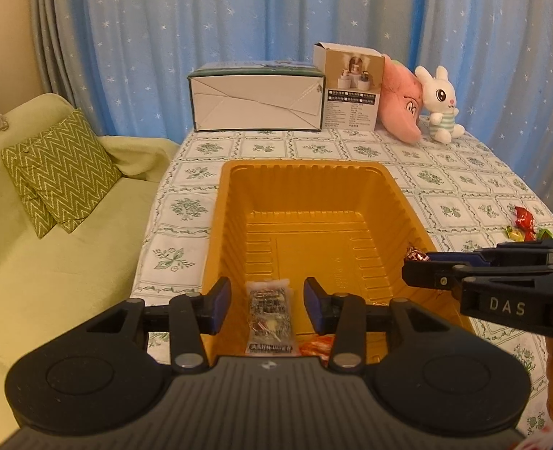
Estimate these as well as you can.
As seen in the photo, which lies farther from the camera: the surface at (117, 149) or the surface at (436, 93)? -> surface at (117, 149)
As seen in the photo, which lies farther from the camera: the surface at (249, 111) or the surface at (281, 177)? -> surface at (249, 111)
As seen in the photo, which lies farther from the camera: the surface at (263, 153) or the surface at (424, 213)? -> surface at (263, 153)
